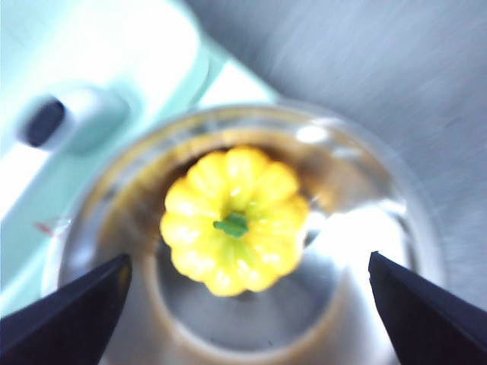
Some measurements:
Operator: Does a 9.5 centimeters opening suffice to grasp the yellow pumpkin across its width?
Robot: Yes.
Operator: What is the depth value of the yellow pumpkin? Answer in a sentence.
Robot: That's 16.7 centimeters.
